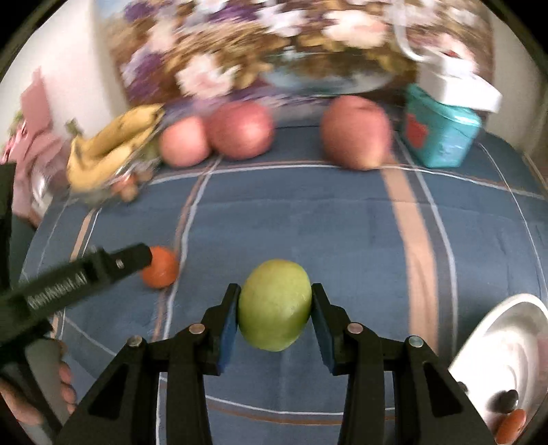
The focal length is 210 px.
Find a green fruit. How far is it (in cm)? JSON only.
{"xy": [275, 305], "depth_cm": 9.5}
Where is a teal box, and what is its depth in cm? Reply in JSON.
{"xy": [440, 134], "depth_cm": 15.2}
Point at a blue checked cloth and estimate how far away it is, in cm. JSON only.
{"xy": [308, 223], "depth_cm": 17.6}
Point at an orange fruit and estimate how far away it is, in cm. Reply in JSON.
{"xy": [161, 267], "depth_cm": 15.4}
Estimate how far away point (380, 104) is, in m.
0.216
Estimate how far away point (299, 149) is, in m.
0.233
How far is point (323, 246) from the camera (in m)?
0.163
